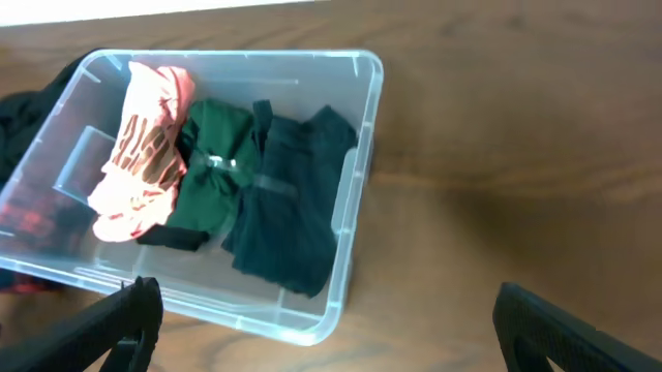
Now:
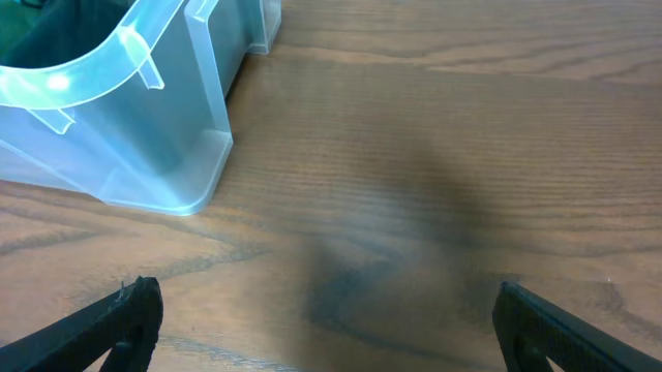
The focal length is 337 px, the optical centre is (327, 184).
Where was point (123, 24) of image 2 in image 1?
[330, 299]
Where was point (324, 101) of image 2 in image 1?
[413, 227]
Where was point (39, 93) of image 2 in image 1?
[302, 339]
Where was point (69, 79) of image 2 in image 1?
[314, 334]
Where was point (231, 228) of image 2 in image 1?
[360, 331]
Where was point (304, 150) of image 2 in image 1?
[402, 271]
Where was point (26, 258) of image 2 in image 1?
[245, 346]
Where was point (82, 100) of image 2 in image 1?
[318, 340]
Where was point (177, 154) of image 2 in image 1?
hidden
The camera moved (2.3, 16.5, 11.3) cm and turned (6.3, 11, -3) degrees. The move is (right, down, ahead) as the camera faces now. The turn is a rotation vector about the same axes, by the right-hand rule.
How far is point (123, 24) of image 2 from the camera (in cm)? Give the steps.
In image 1: (330, 299)
Lens distortion: small
Corrected for the turn = (330, 299) rotated by (-6.3, -11, 3) degrees = (256, 343)
Parallax in y = 343 − 24 = 319 px
Pixels from centre = 343 − 184 = 159 px
Depth = (focal length × move down − pixels from centre × move ahead) ÷ parallax = (337 × 16.5 − 159 × 11.3) ÷ 319 = (5560.5 − 1796.7) ÷ 319 = 3763.8 ÷ 319 = 11.8 cm
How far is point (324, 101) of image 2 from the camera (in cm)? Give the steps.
In image 1: (413, 227)
Lens distortion: small
Corrected for the turn = (413, 227) rotated by (-6.3, -11, 3) degrees = (344, 266)
Parallax in y = 266 − 101 = 165 px
Pixels from centre = 266 − 184 = 82 px
Depth = (focal length × move down − pixels from centre × move ahead) ÷ parallax = (337 × 16.5 − 82 × 11.3) ÷ 165 = (5560.5 − 926.6) ÷ 165 = 4633.9 ÷ 165 = 28.1 cm
